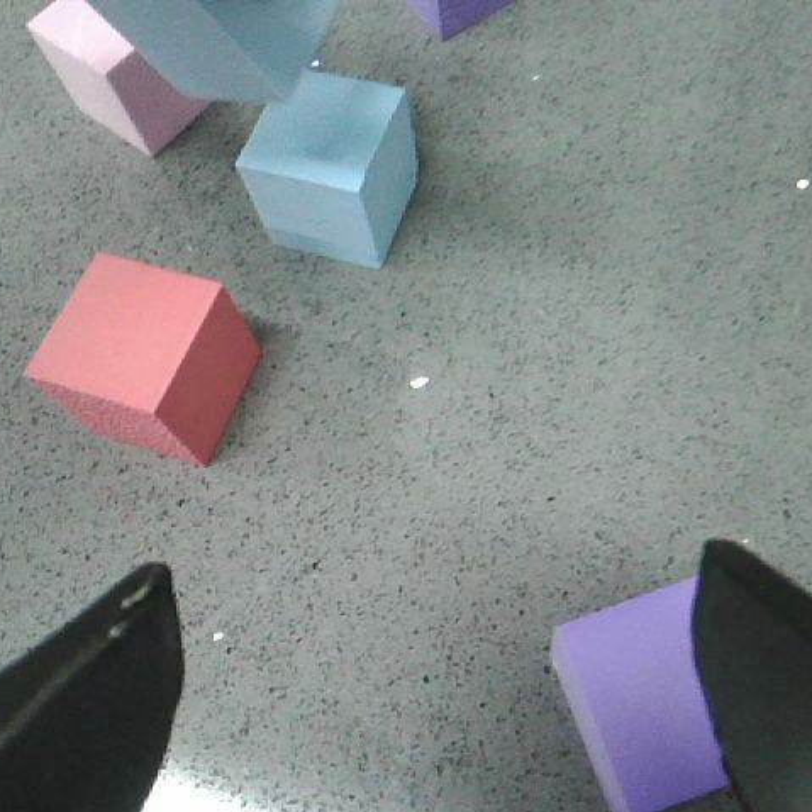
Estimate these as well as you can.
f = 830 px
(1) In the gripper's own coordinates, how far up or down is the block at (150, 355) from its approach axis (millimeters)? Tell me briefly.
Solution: Move the gripper 34 mm down.
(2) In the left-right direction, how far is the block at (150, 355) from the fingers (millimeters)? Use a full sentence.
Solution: The off-center distance of the block at (150, 355) from the gripper centerline is 116 mm to the left.
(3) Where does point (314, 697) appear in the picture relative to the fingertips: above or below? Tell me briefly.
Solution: Point (314, 697) appears below the fingertips in the picture.
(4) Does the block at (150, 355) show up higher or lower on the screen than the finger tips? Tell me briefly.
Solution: In the photo, the block at (150, 355) appears higher than the finger tips.
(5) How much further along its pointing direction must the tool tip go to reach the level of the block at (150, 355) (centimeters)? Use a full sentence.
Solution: In the pointing direction, the distance still to close between the jaws and the block at (150, 355) is 21.9 cm.
